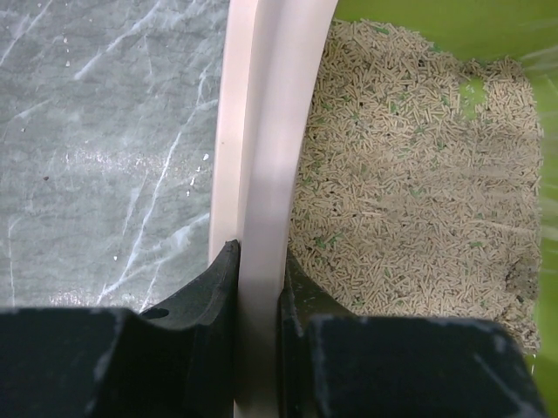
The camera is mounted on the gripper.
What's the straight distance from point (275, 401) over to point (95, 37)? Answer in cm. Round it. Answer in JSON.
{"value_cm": 25}

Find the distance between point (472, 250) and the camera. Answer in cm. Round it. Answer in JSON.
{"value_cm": 26}

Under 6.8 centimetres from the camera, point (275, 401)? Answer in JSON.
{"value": false}

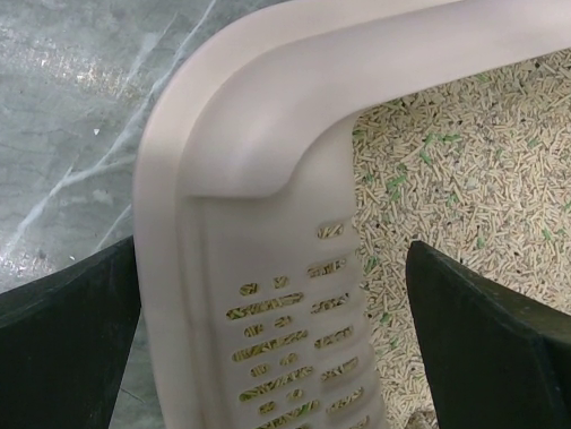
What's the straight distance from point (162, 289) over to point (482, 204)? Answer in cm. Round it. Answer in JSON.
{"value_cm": 19}

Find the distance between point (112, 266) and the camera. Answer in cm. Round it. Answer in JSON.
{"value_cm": 12}

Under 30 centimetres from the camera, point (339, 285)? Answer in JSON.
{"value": true}

